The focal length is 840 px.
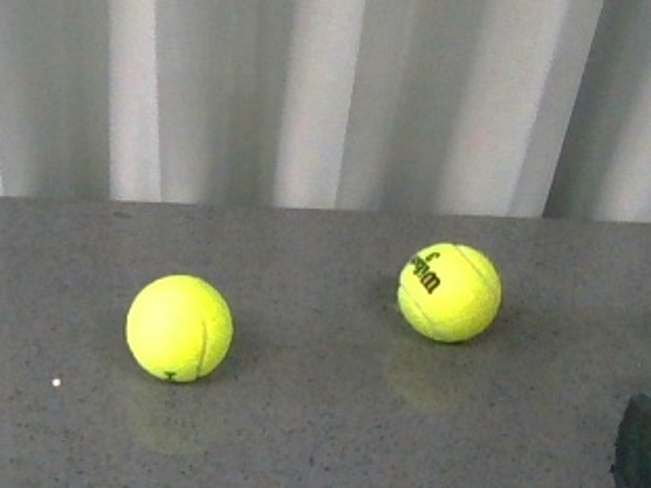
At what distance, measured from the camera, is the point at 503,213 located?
31.04 inches

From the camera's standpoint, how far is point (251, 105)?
0.721 metres

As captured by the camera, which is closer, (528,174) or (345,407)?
(345,407)

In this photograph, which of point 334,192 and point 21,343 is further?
point 334,192

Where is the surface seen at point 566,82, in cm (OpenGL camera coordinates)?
(19.5, 13.3, -72.3)

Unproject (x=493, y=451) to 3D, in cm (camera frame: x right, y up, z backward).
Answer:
(9.8, -12.4, -51.6)

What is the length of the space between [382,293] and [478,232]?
0.149 metres

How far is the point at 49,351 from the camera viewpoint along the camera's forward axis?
1.753 feet

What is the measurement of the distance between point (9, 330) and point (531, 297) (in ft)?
1.302

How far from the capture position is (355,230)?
2.423 ft

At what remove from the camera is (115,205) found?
0.727 meters

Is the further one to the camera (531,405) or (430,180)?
(430,180)

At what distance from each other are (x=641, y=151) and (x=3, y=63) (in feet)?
1.806

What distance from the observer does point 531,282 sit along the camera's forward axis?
0.700m

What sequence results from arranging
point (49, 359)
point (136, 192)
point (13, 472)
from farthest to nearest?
1. point (136, 192)
2. point (49, 359)
3. point (13, 472)

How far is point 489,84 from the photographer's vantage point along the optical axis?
72.7 cm

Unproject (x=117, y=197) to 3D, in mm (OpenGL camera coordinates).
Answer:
(-189, 43, -741)

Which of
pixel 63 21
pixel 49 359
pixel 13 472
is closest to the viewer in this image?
pixel 13 472

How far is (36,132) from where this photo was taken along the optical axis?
27.67 inches

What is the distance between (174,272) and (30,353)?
0.145 m

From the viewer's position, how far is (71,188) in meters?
0.750

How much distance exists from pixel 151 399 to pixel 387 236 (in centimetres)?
29.8

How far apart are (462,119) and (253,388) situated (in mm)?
334
